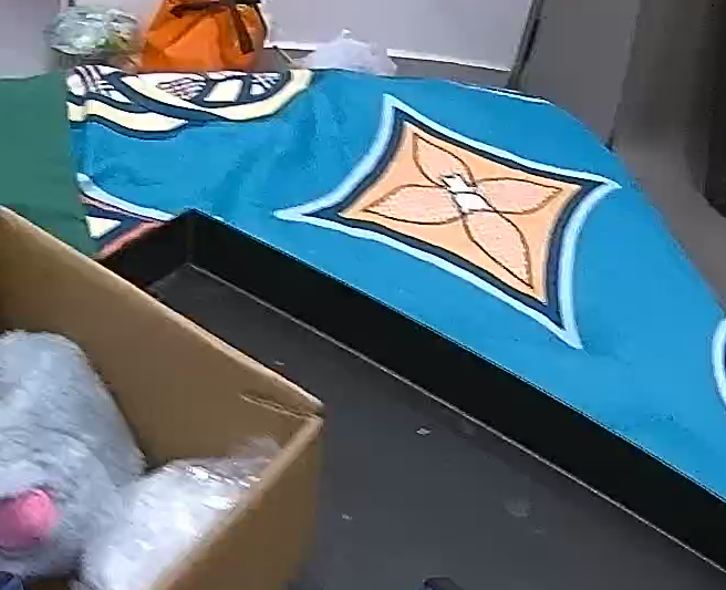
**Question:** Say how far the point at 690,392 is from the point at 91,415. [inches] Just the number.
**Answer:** 13.1

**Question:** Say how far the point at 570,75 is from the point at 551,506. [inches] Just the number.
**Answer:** 54.6

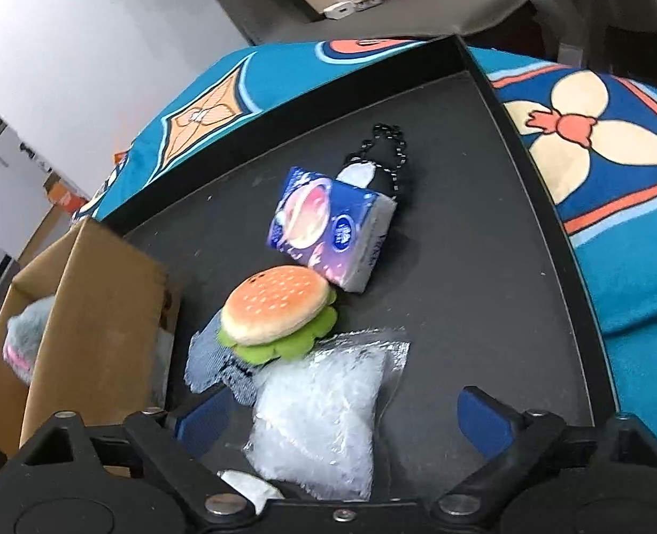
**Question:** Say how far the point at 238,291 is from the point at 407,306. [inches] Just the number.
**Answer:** 3.5

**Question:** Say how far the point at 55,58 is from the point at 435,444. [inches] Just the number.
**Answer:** 64.7

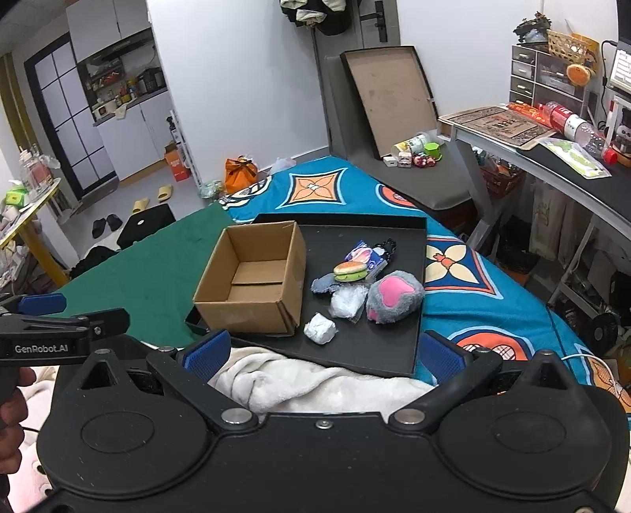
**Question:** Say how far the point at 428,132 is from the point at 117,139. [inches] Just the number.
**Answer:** 108.3

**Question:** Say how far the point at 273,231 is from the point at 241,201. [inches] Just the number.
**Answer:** 13.4

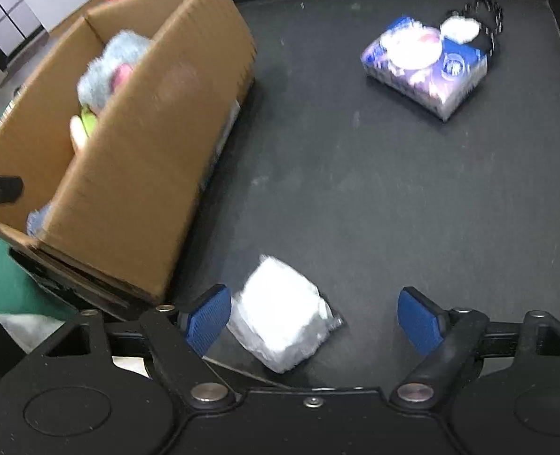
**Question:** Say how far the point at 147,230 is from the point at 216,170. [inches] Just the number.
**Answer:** 3.1

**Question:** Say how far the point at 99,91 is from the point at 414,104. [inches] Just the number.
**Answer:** 8.7

